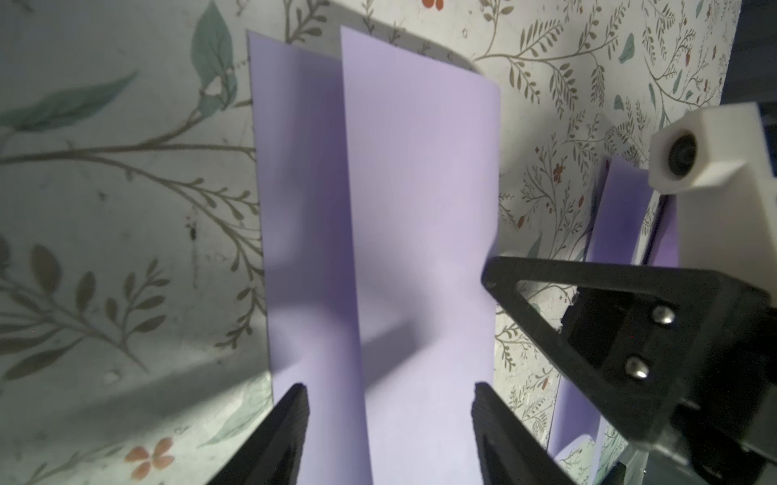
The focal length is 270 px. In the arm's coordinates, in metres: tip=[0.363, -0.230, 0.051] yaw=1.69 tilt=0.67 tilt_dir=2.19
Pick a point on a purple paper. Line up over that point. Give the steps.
Purple paper: pixel (420, 210)
Going straight down, the gripper lands at: (347, 352)
Offset right in the image ≈ 0.029 m
Offset up in the image ≈ 0.058 m
Image right, in the arm's axes = (cos(yaw), sin(yaw)) = (cos(1.69), sin(1.69)) = (-0.119, 0.993)
Image up, in the arm's axes = (-sin(yaw), cos(yaw)) = (-0.993, -0.119)
Move = offset right × image right + offset up × image up = 0.029 × (-0.119, 0.993) + 0.058 × (-0.993, -0.119) = (-0.061, 0.022) m
Goal = tip + move = (0.363, -0.230) + (-0.061, 0.022) = (0.302, -0.208) m
Length of the move = √((-0.061)² + 0.022²) = 0.065 m
Already lined up (within 0.02 m)? 0.065 ≥ 0.02, so no
